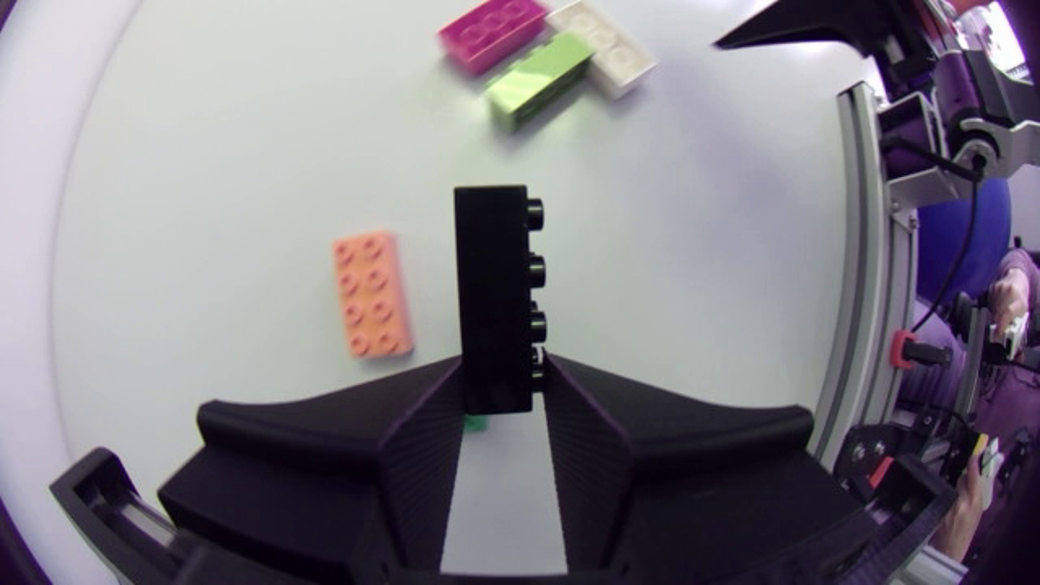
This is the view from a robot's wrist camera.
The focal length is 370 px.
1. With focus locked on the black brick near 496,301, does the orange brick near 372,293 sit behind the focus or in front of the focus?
Behind the focus
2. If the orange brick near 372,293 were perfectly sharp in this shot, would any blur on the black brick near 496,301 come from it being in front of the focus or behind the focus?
In front of the focus
